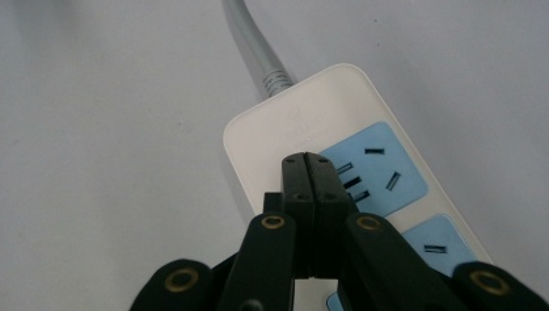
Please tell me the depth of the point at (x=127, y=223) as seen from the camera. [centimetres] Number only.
15.5

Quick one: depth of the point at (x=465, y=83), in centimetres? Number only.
14.5

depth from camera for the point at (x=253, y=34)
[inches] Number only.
6.6

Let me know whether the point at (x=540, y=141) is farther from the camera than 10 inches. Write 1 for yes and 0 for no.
0

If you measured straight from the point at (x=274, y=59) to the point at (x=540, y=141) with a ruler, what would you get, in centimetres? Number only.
13.6

